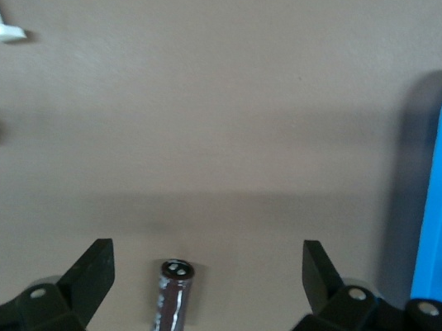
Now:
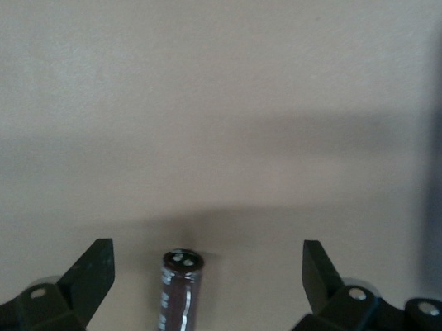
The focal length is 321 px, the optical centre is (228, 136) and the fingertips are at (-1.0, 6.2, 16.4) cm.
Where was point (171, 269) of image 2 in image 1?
[167, 277]
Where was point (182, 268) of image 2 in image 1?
[176, 276]
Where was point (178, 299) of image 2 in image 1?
[171, 302]
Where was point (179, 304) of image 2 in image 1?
[172, 306]
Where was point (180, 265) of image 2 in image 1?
[174, 274]
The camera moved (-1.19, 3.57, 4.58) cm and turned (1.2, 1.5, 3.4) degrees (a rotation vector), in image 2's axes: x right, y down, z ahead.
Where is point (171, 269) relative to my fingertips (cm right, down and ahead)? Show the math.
In image 1: (167, 277)
Lens distortion: small
With the camera's turn undone = (167, 277) rotated by (-1.2, -1.5, -3.4) degrees = (166, 290)
Parallax in y = 290 − 269 = 21 px
Pixels from centre = 290 − 136 = 154 px
Depth = (focal length × move down − pixels from centre × move ahead) ÷ parallax = (321 × 3.57 − 154 × 4.58) ÷ 21 = (1145.97 − 705.32) ÷ 21 = 440.65 ÷ 21 = 21.0 cm
Right of the camera = (x − centre x) × depth ÷ focal length = (171 − 228) × 21.0 ÷ 321 = -3.7 cm
Down from the camera = (y − centre y) × depth ÷ focal length = (269 − 136) × 21.0 ÷ 321 = 8.7 cm
From the fingertips = (right, down, depth) − fingertips = (-3.7, 8.7, 21.0) − (-1.0, 6.2, 16.4) = (-2.7, 2.5, 4.6) cm
Between the fingers? no
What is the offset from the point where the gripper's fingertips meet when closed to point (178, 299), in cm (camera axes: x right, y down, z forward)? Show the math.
In image 1: (171, 302)
Lens distortion: small
With the camera's turn undone = (171, 302) rotated by (-1.2, -1.5, -3.4) degrees = (172, 315)
Parallax in y = 315 − 299 = 16 px
Pixels from centre = 315 − 136 = 179 px
Depth = (focal length × move down − pixels from centre × move ahead) ÷ parallax = (321 × 3.57 − 179 × 4.58) ÷ 16 = (1145.97 − 819.82) ÷ 16 = 326.15 ÷ 16 = 20.4 cm
Right of the camera = (x − centre x) × depth ÷ focal length = (178 − 228) × 20.4 ÷ 321 = -3.2 cm
Down from the camera = (y − centre y) × depth ÷ focal length = (299 − 136) × 20.4 ÷ 321 = 10.4 cm
From the fingertips = (right, down, depth) − fingertips = (-3.2, 10.4, 20.4) − (-1.0, 6.2, 16.4) = (-2.2, 4.2, 4.0) cm
Between the fingers? no
